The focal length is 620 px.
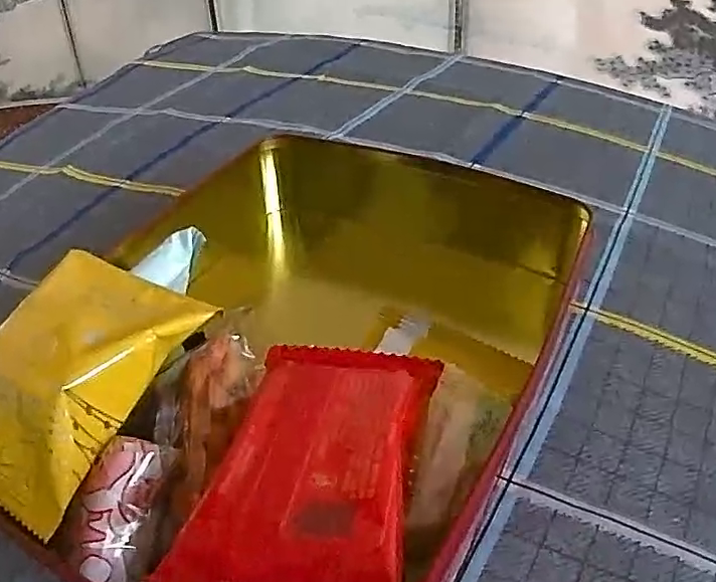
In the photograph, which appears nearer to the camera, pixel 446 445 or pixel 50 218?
pixel 446 445

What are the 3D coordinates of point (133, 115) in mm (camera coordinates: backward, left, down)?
(-514, 197, -165)

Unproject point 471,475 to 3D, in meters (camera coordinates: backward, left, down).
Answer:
(-0.171, -0.033, 0.053)

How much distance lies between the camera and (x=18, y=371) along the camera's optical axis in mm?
171

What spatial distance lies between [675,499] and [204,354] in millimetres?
178

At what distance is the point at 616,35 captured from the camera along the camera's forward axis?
0.894 metres

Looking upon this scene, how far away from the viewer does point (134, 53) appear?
4.399 ft

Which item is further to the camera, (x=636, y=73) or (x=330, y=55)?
(x=636, y=73)

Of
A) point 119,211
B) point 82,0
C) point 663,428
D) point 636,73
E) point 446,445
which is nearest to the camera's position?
point 446,445

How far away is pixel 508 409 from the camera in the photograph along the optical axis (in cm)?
19.8

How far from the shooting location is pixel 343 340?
0.270 metres

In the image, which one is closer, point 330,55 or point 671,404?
point 671,404

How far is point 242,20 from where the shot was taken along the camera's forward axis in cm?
117.3

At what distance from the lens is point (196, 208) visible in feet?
0.950

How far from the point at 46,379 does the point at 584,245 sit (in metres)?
0.200

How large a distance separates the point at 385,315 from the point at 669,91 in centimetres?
86.4

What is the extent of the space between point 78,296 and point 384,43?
0.518m

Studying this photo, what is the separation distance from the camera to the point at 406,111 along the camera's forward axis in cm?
47.5

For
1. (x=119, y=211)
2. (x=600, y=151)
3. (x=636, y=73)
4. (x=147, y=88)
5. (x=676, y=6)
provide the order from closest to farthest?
(x=119, y=211), (x=600, y=151), (x=147, y=88), (x=676, y=6), (x=636, y=73)

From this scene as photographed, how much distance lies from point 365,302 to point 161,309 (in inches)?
4.53

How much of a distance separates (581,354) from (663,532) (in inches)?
3.60

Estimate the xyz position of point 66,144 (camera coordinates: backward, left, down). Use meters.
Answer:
(-0.480, 0.245, -0.136)

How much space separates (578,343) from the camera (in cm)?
26.5
